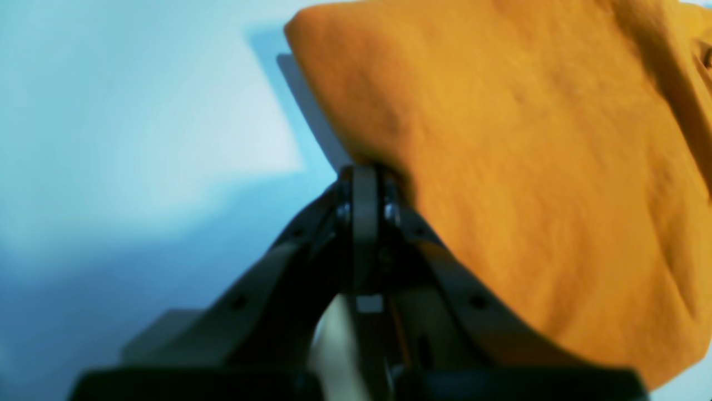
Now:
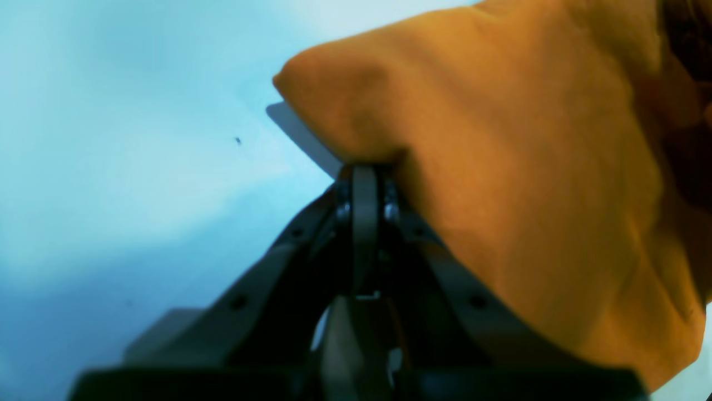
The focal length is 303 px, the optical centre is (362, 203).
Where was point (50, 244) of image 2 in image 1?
[223, 107]
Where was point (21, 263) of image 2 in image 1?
[200, 119]
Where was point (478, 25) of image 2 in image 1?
out of view
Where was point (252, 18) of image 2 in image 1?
out of view
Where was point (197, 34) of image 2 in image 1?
out of view
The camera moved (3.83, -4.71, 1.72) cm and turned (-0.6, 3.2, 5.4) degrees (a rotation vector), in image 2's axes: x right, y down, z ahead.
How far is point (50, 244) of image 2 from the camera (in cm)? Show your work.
In image 1: (223, 107)
Lens distortion: small
Corrected for the turn = (223, 107) rotated by (0.6, -3.2, -5.4) degrees = (193, 115)
Disparity in x = 193 - 50 = 143 px
Pixels from centre = 193 - 362 = -169 px
Depth = (focal length × move right - pixels from centre × move ahead) / disparity = (303 × 3.83 - (-169) × 1.72) / 143 = (1160.49 - (-290.68)) / 143 = 1451.17 / 143 = 10.1 cm
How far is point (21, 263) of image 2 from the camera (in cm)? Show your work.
In image 1: (200, 119)
Lens distortion: too large to triangulate
Depth ≈ 9.6 cm
